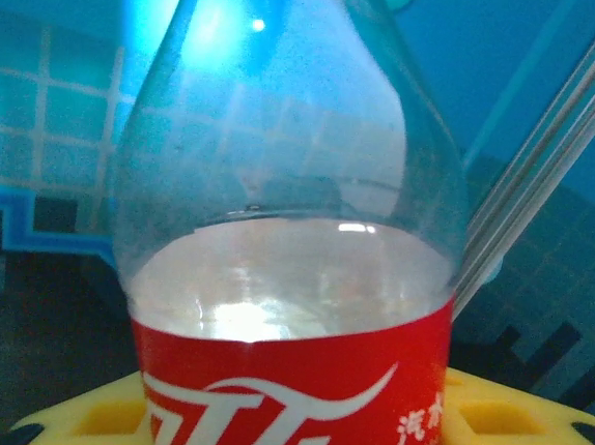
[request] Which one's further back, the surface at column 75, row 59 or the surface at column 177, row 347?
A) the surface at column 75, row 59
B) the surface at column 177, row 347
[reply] A
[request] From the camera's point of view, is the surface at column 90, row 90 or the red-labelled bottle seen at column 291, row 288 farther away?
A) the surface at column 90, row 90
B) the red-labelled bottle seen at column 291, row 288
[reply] A
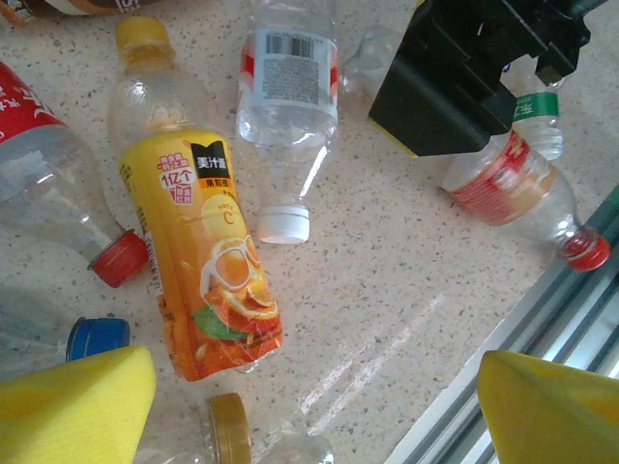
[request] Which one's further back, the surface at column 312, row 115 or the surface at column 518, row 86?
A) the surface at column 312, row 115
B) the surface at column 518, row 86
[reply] B
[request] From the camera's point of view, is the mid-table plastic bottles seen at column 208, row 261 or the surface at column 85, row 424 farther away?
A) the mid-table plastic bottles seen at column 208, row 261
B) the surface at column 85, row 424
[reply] A
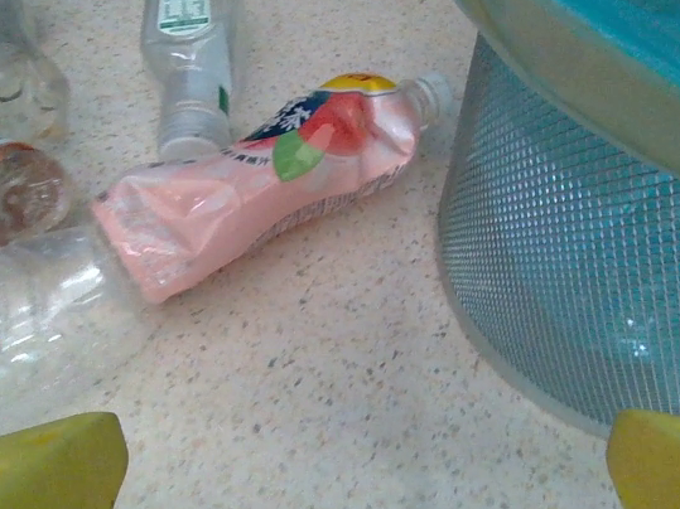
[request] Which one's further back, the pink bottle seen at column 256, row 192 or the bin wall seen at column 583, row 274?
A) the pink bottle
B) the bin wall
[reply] A
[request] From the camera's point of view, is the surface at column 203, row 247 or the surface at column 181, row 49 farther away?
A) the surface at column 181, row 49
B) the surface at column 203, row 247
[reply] A
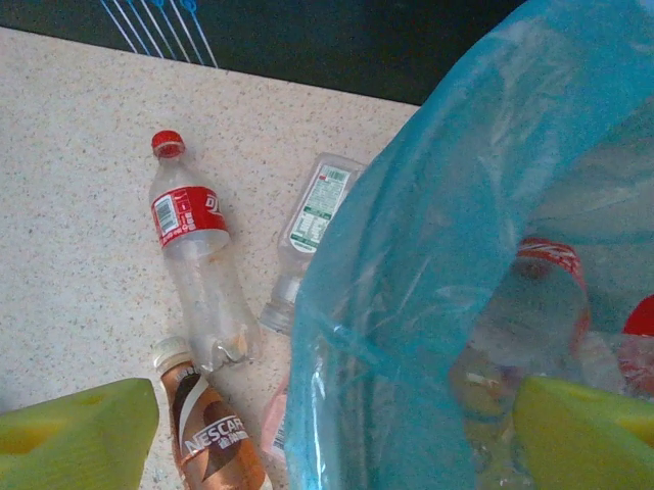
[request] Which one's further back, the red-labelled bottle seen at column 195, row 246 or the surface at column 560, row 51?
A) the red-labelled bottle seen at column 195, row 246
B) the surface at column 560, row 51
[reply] A
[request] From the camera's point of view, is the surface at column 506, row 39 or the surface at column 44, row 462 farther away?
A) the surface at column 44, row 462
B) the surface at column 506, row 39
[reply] B
